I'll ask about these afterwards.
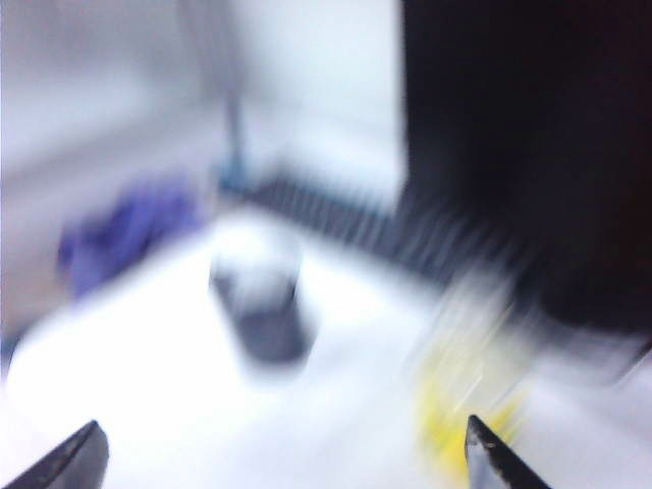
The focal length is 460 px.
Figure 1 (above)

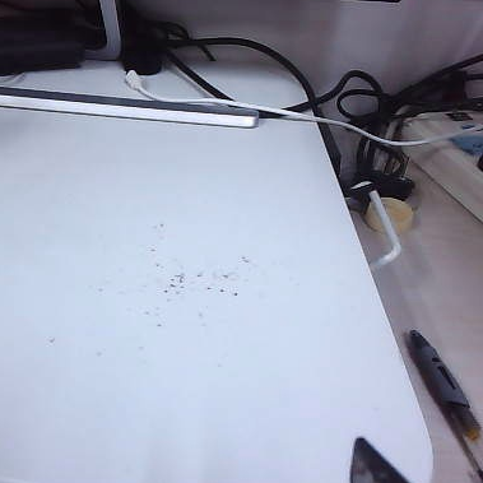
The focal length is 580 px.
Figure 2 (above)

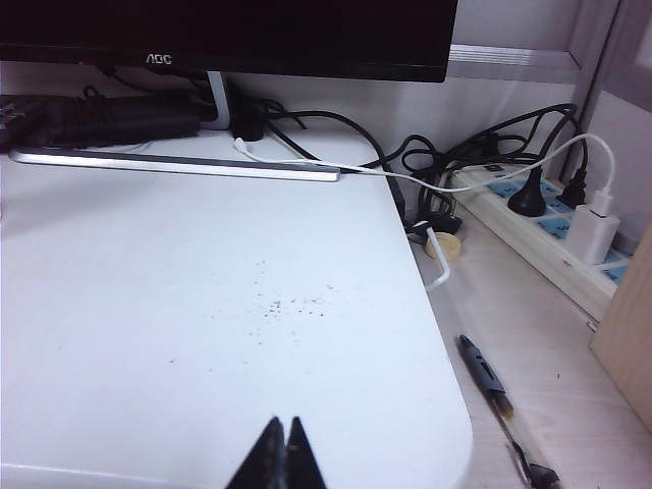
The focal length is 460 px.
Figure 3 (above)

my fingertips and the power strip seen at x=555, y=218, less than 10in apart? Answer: no
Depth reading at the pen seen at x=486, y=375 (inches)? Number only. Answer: 12.1
